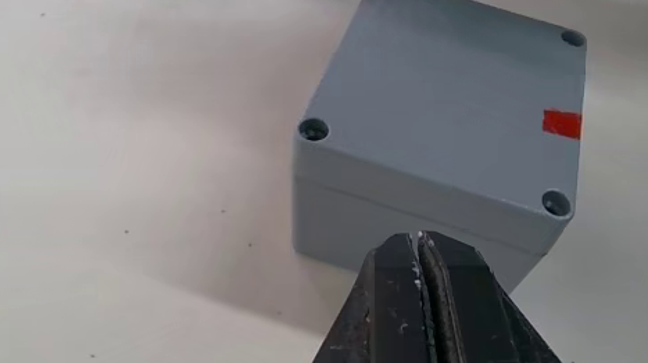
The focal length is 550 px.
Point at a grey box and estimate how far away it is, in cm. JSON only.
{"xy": [439, 125], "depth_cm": 14.3}
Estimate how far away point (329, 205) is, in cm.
15.3
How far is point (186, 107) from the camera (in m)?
0.210
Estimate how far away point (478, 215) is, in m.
0.139
